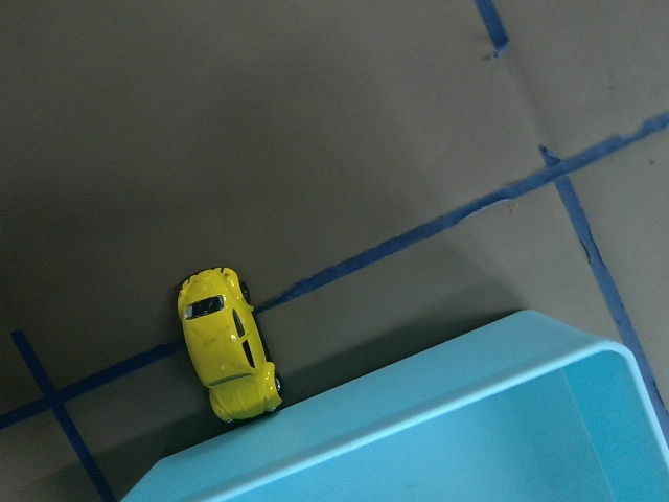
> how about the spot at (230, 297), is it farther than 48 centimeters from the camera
No
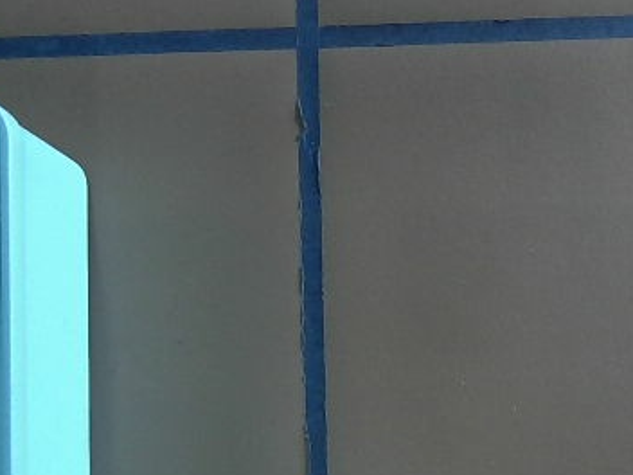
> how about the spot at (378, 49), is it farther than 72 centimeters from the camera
No
